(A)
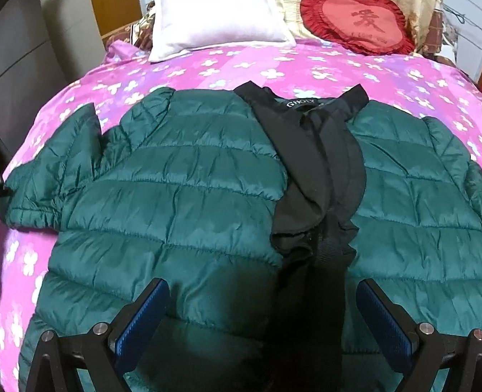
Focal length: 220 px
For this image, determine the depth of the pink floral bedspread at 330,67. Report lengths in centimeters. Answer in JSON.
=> {"answer_cm": 38.8}
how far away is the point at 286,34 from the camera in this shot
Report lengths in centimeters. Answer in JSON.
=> {"answer_cm": 53.3}
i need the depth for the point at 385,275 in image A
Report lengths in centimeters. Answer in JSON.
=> {"answer_cm": 11.6}
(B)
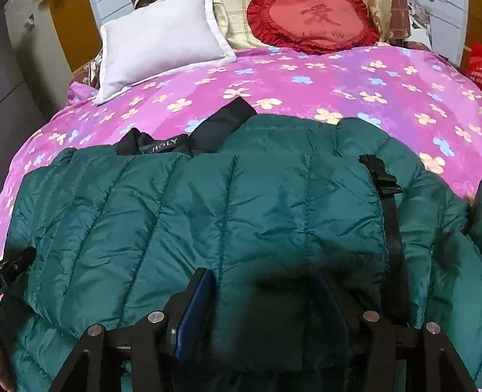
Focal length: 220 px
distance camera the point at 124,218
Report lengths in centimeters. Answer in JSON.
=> {"answer_cm": 13.4}
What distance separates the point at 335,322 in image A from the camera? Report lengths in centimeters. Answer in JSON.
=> {"answer_cm": 10.0}
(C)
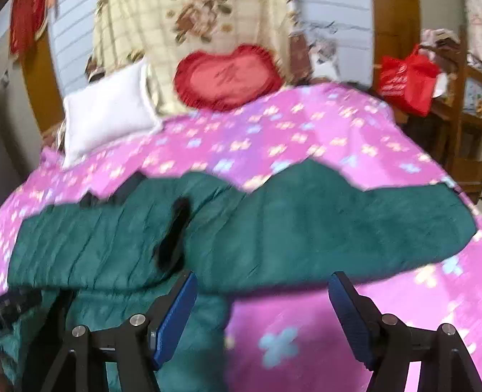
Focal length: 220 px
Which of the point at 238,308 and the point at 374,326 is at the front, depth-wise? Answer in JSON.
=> {"answer": "point at 374,326"}
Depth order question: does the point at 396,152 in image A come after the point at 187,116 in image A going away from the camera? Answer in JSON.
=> {"answer": false}
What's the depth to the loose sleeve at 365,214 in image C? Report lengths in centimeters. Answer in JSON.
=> {"answer_cm": 23.6}
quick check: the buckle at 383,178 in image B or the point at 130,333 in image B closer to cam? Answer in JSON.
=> {"answer": "point at 130,333 in image B"}
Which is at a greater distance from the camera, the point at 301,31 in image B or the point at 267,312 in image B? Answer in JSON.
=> {"answer": "point at 301,31 in image B"}
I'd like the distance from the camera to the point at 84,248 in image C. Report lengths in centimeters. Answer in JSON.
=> {"answer_cm": 24.8}
